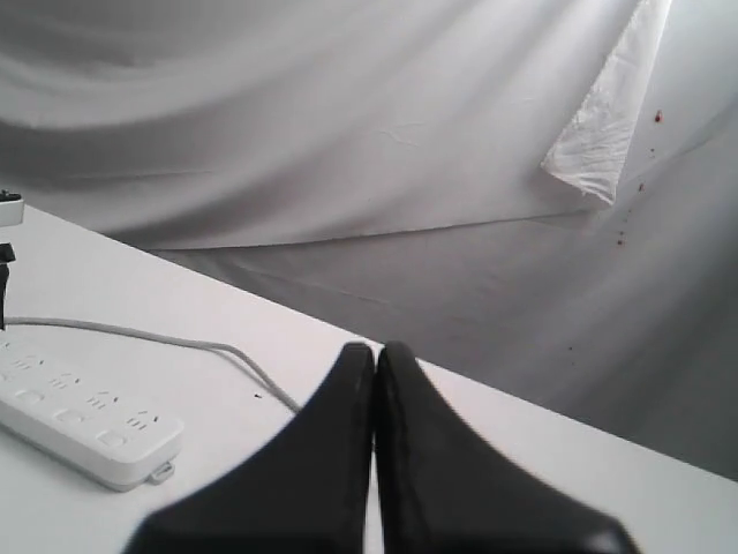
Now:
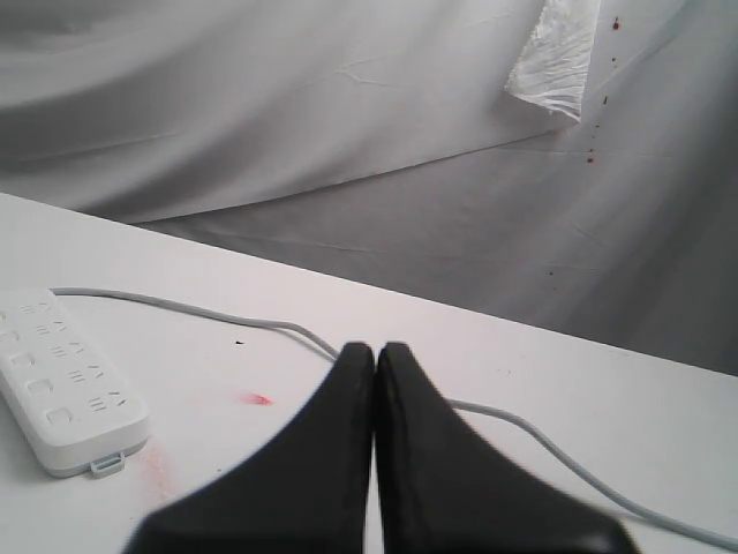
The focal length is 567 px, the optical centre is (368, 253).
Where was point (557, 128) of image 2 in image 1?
[589, 209]
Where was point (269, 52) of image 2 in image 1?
[316, 105]
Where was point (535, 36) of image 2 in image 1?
[576, 120]
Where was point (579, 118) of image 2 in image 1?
[612, 202]
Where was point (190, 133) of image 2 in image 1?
[230, 171]
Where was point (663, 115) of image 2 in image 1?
[697, 210]
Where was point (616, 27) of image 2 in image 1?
[658, 119]
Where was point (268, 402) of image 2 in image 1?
hidden
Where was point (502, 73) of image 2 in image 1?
[540, 151]
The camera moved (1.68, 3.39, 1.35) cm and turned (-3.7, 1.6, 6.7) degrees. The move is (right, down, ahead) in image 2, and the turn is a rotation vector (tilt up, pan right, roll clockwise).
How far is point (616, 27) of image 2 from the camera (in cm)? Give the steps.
Match in image 1: (658, 119)
Lens distortion: small
With the camera's turn undone = (658, 119) rotated by (3.7, -1.6, -6.7) degrees = (624, 49)
Disparity in y = 49 - 27 = 22 px
Pixels from centre = 49 - 253 = -204 px
Depth = (focal length · move down - pixels from centre · move ahead) / disparity = (567 · 3.39 - (-204) · 1.35) / 22 = (1922.13 - (-275.4)) / 22 = 2197.53 / 22 = 99.9 cm
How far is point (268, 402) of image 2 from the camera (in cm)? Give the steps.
Match in image 1: hidden, so can't triangulate
Depth by eye ≈ 47.9 cm
